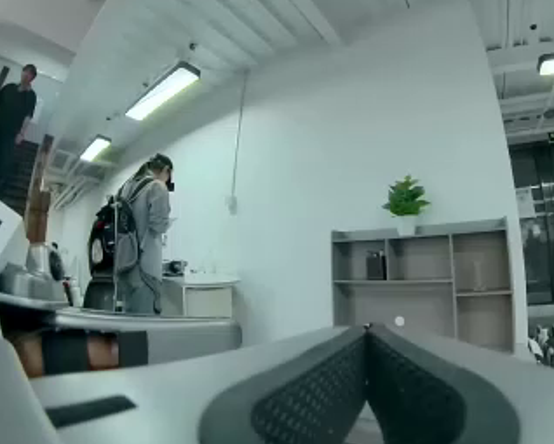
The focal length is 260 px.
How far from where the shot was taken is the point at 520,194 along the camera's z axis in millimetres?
2542

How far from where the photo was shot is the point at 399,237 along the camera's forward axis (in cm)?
112.1

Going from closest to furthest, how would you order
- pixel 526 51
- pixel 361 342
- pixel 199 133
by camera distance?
pixel 361 342
pixel 526 51
pixel 199 133

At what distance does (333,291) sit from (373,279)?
22.8 cm

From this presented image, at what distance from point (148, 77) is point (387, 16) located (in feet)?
7.753

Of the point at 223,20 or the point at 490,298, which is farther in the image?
the point at 223,20

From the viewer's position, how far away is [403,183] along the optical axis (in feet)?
3.520

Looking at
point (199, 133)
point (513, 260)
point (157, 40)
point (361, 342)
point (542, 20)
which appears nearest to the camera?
point (361, 342)

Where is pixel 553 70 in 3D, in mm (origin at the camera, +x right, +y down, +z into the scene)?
(1812, -1070, 967)

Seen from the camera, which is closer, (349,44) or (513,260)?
(513,260)

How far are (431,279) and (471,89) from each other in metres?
1.038

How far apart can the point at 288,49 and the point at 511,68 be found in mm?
1932

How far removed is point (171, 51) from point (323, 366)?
277.3 cm

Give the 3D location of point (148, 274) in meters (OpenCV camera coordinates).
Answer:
(-0.756, 0.304, 1.590)

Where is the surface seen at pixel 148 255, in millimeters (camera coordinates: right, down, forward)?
(-759, 196, 1607)

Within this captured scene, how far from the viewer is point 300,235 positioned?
66.55 inches

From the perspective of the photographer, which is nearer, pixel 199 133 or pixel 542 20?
pixel 542 20

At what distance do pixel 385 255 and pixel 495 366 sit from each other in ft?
3.913

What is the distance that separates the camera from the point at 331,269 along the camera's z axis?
1347 mm

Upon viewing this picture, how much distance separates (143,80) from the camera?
2.620m

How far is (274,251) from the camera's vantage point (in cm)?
183.1

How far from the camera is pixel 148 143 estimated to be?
12.088ft

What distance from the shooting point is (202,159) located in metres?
2.597
